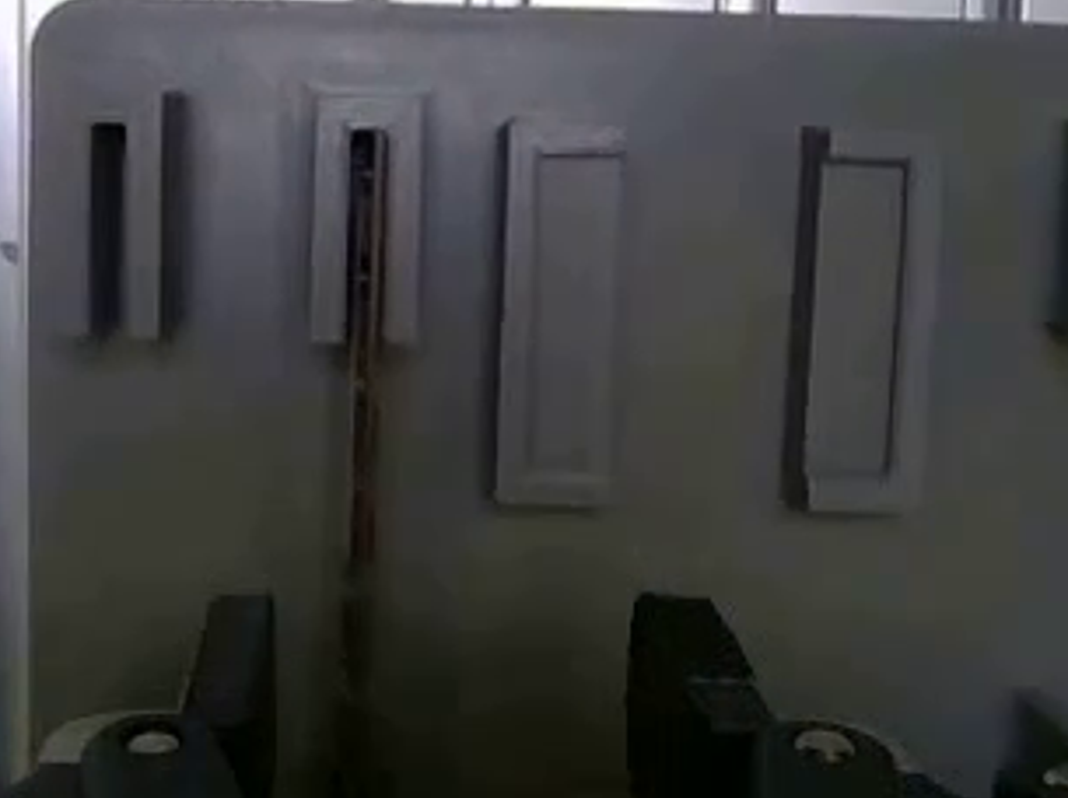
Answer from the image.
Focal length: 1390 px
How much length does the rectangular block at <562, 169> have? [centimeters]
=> 5.7 cm
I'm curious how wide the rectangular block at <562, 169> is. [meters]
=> 0.018 m
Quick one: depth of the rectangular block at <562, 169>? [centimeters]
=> 20.6 cm
